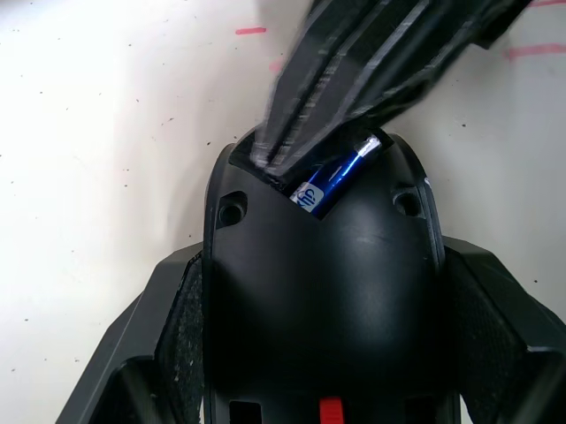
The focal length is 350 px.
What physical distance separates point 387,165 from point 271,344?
0.05 meters

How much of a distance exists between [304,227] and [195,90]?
2.76 inches

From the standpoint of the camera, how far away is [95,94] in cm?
12.0

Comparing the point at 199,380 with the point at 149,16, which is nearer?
the point at 199,380

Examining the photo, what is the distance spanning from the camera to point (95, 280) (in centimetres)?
10.3

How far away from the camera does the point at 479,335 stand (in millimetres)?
66

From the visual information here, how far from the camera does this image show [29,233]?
0.354 feet

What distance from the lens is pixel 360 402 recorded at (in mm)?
72

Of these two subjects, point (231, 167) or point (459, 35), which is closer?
point (459, 35)

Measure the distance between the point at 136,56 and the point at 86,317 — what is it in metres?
0.09

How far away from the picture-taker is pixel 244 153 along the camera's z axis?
8.5cm

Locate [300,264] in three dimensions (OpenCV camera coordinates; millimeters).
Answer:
(3, 11, 78)

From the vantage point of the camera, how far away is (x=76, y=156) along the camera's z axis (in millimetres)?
114

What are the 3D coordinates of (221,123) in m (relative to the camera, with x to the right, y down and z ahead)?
(-0.021, -0.031, 0.115)

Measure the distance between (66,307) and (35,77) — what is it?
0.279ft

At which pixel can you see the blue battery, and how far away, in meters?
(339, 176), 0.079 meters

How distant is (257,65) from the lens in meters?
0.12

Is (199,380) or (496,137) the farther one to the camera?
(496,137)
